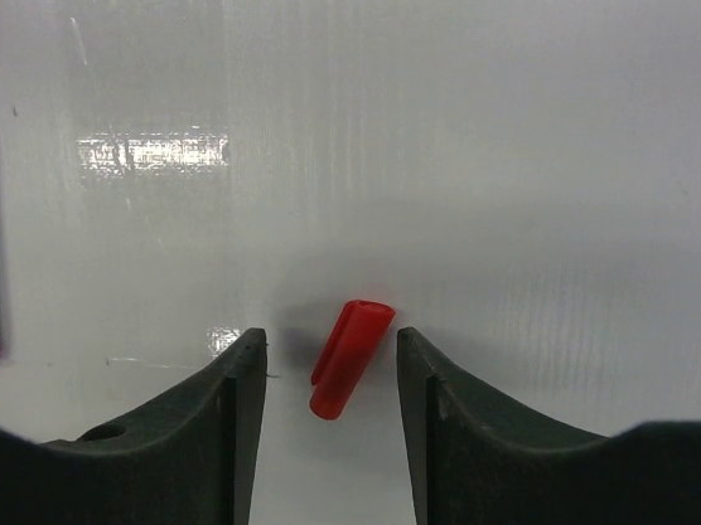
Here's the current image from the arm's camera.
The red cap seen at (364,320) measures 0.014m across.
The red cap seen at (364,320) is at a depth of 0.148m.
